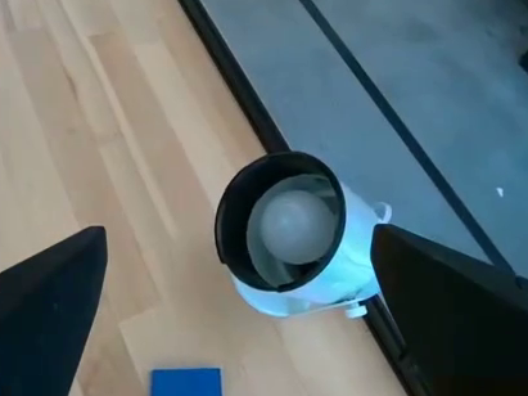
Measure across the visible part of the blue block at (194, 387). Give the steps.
Real size ≈ 6.5 cm
Endpoints: (149, 387), (222, 387)
Apparent size = 222 − 149 = 73 px
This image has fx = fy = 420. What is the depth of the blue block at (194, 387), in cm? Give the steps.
Distance = focal length × real size / apparent size = 420 × 6.5 / 73 = 37.4 cm
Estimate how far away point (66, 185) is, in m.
0.44
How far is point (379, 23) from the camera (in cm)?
218.0
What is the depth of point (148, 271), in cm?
41.8
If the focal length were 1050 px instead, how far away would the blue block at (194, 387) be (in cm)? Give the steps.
Distance = focal length × real size / apparent size = 1050 × 6.5 / 73 = 93.5 cm
